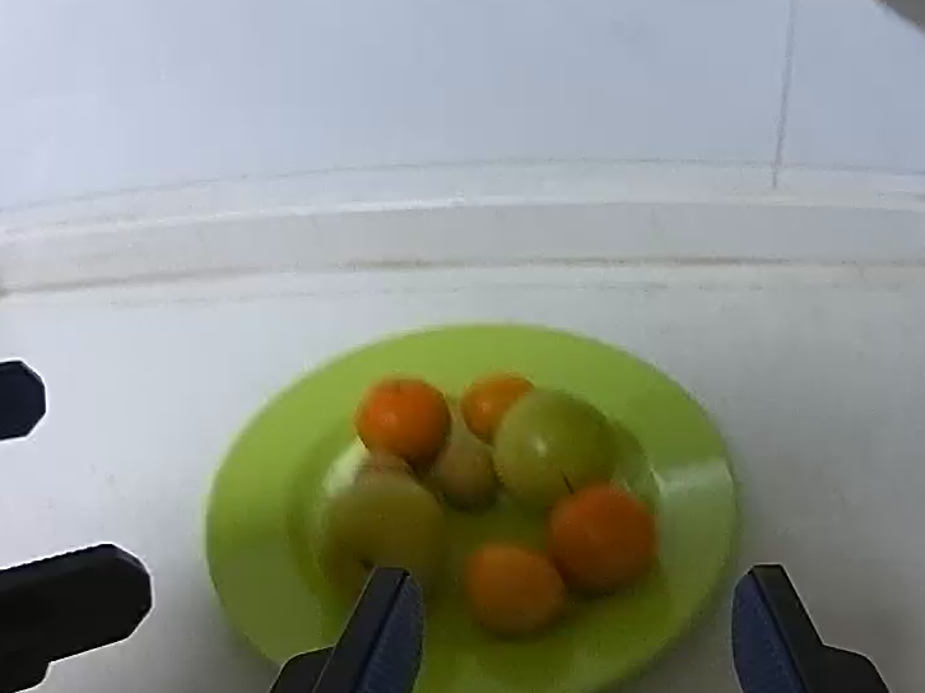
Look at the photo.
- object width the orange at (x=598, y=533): 0.04 metres
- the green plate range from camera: 0.32 metres
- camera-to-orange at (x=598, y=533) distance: 0.27 metres
